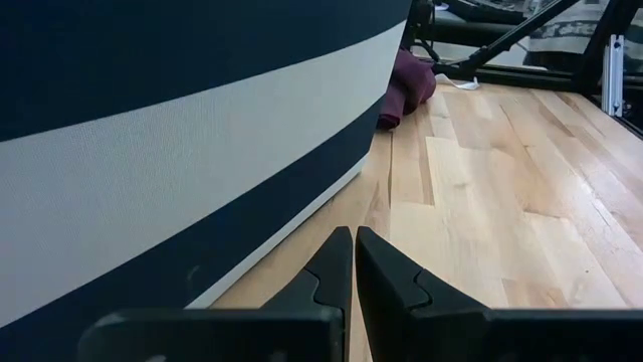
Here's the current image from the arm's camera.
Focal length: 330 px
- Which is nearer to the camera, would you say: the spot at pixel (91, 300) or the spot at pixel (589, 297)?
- It's the spot at pixel (91, 300).
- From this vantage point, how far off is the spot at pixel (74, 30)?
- Its depth is about 7.9cm.
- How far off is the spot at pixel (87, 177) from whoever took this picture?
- That's 10.0cm.
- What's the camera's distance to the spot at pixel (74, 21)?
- 7.8cm or so.
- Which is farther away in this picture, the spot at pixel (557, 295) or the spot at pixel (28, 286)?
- The spot at pixel (557, 295).
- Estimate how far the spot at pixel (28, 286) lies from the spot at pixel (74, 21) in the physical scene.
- I'd say 8.2cm.
